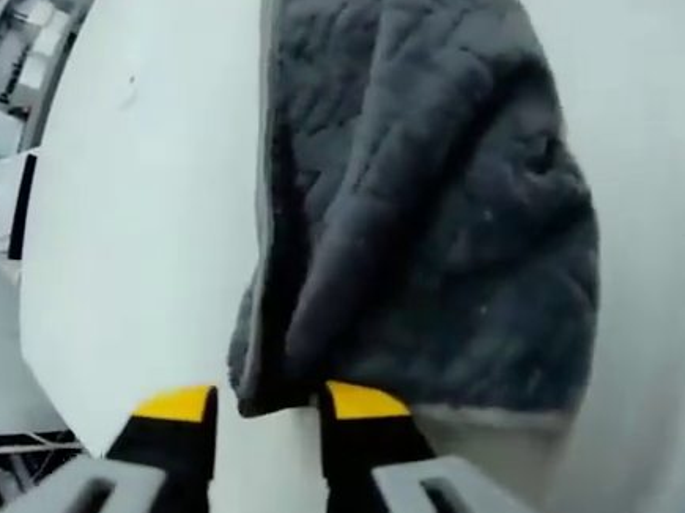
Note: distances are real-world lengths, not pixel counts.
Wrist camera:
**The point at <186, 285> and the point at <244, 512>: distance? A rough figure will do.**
The segment joining the point at <186, 285> and the point at <244, 512> has a length of 17 centimetres.

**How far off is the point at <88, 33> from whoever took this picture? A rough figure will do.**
The depth of the point at <88, 33> is 51 centimetres.

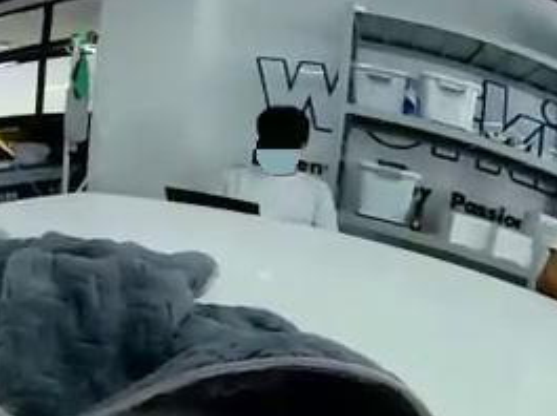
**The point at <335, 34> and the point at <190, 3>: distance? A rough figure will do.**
The segment joining the point at <335, 34> and the point at <190, 3> has a length of 98 centimetres.

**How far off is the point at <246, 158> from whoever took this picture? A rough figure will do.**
The depth of the point at <246, 158> is 283 centimetres.

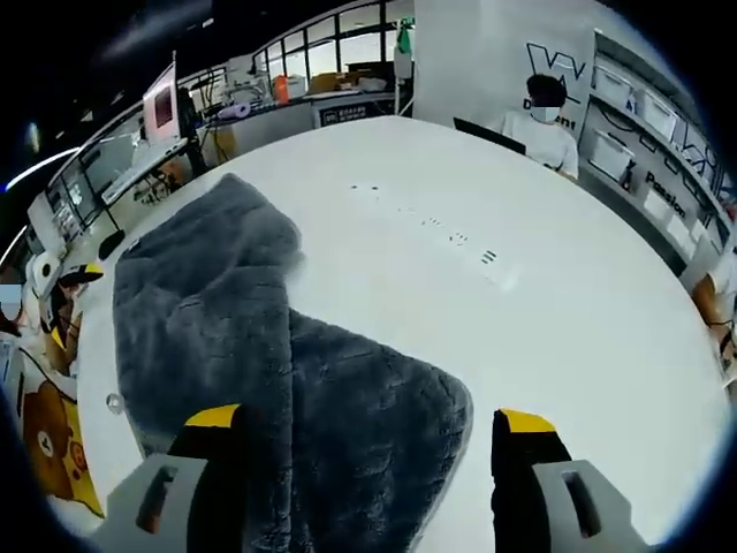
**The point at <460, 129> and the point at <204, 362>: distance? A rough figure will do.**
The segment joining the point at <460, 129> and the point at <204, 362> has a length of 101 centimetres.

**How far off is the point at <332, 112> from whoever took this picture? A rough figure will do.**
The depth of the point at <332, 112> is 167 centimetres.

